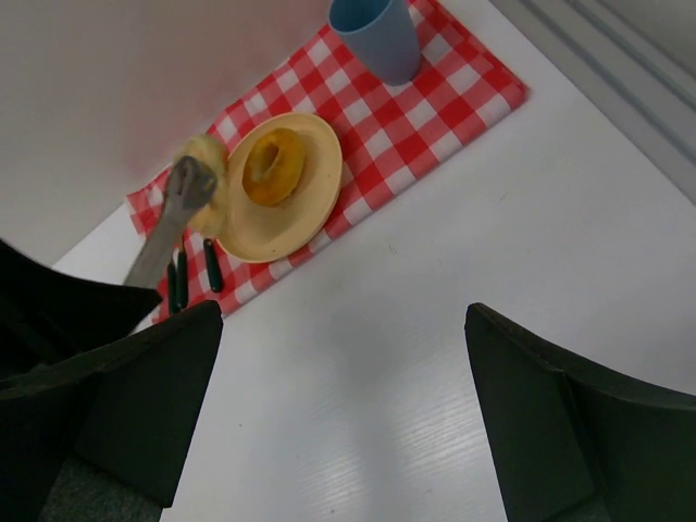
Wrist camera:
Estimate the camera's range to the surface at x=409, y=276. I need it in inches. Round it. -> 17
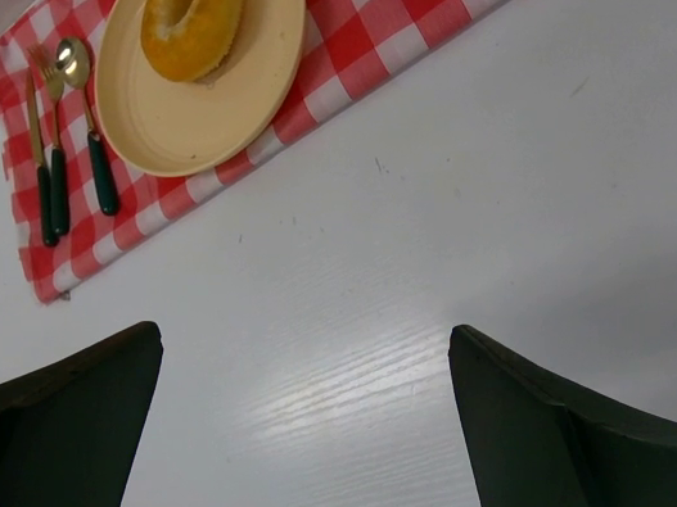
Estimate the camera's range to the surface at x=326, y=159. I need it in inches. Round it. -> 14
